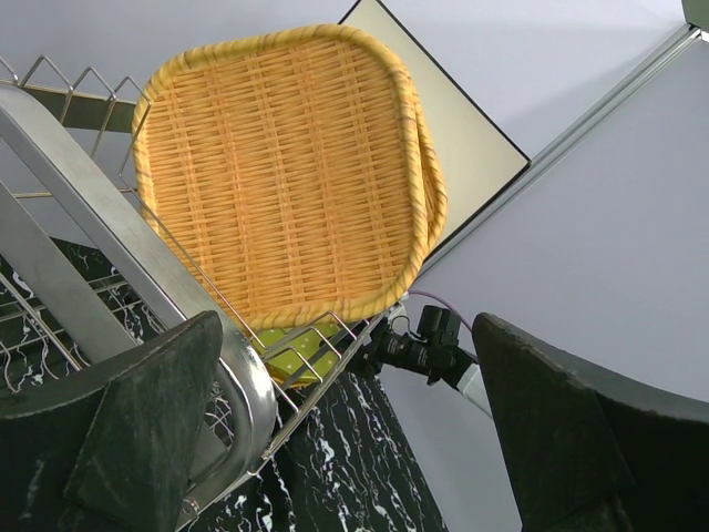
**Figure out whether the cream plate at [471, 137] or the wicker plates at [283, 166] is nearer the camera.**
The wicker plates.

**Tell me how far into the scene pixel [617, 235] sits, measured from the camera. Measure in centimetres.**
Roughly 82.7 centimetres.

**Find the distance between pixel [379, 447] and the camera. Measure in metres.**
Roughly 0.867 metres.

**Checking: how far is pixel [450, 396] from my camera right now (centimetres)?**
Roughly 93.7 centimetres.

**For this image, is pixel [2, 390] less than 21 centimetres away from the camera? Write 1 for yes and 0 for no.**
0

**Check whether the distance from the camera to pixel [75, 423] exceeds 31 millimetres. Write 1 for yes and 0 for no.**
1

